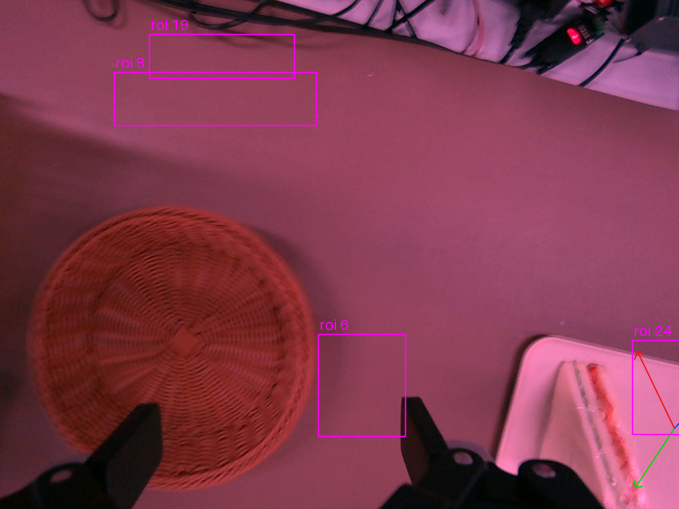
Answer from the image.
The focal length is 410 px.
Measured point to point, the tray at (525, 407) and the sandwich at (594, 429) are 8.1 centimetres apart.
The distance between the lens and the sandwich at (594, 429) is 40.7 centimetres.
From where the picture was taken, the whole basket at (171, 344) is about 46.3 centimetres away.
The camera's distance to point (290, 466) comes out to 48.0 centimetres.
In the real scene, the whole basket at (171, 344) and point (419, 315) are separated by 28.4 centimetres, point to point.
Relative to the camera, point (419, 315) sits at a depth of 47.6 centimetres.
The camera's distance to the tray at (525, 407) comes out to 47.9 centimetres.
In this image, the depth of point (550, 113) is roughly 46.9 centimetres.
